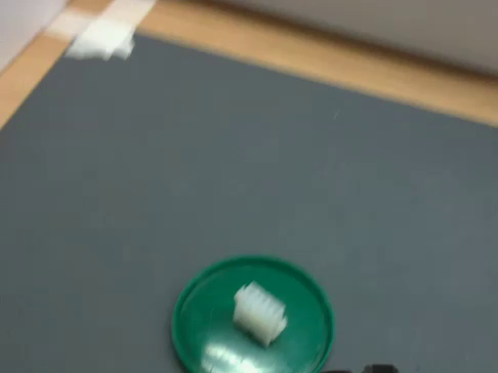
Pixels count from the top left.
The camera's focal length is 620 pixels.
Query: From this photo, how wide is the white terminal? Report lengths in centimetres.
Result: 2.3
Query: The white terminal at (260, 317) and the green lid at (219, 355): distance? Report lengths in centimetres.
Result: 2.9
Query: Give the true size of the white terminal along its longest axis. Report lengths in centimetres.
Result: 3.3
